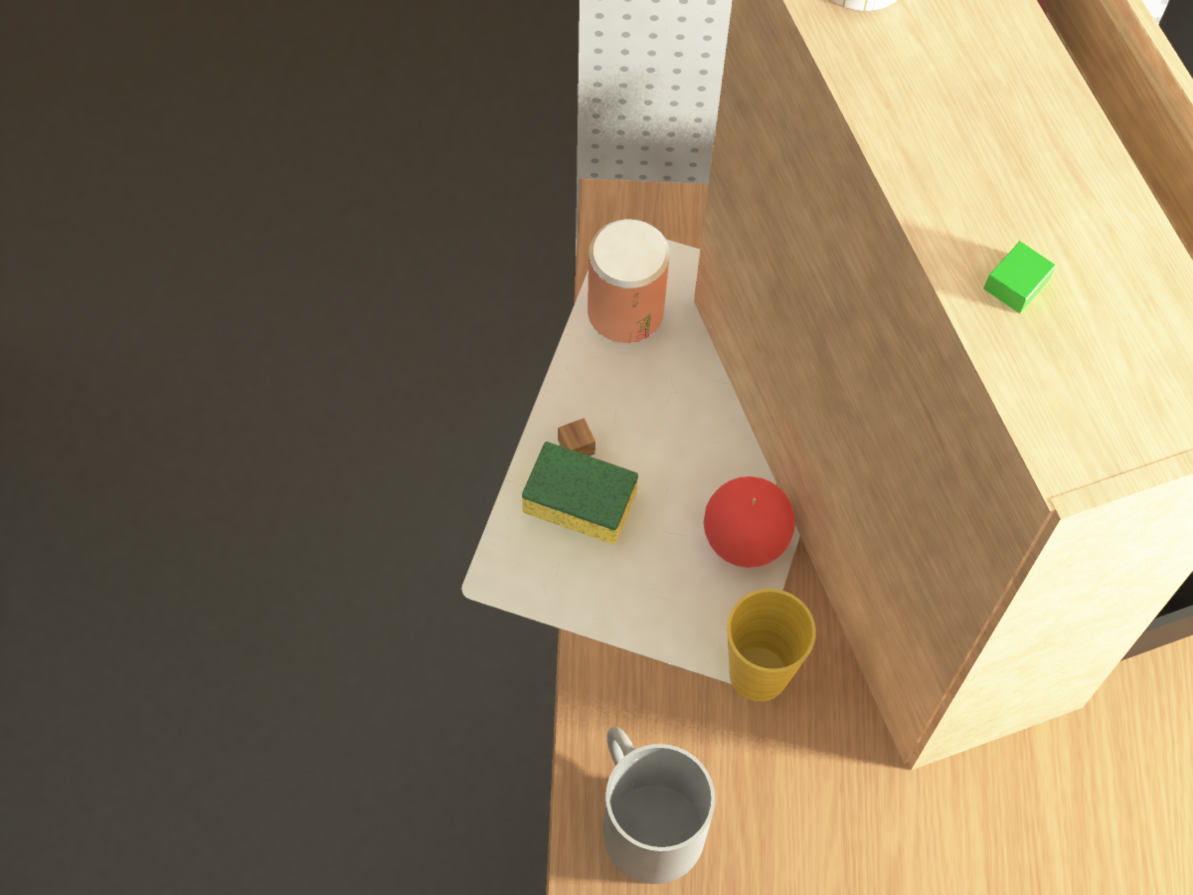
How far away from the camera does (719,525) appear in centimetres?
161.3

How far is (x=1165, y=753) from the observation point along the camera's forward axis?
159.2 centimetres

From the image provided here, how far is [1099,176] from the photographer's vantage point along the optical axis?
4.013ft

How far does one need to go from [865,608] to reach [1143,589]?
281 millimetres

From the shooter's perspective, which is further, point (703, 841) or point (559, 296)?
point (559, 296)

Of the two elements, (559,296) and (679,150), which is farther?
(559,296)

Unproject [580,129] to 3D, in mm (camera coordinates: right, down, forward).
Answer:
(-20, -381, 2202)

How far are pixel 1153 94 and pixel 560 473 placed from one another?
62.1 centimetres

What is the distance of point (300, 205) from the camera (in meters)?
2.693

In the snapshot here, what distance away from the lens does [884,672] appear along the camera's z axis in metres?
1.555

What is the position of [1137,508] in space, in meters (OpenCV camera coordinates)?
(0.338, 0.038, 1.148)

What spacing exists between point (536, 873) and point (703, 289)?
872 mm

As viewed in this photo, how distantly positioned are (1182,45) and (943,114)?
1.794 meters

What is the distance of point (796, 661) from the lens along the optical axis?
4.950 ft

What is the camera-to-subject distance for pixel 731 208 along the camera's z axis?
1565mm

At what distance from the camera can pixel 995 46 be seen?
1270mm

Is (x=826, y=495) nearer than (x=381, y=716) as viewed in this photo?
Yes
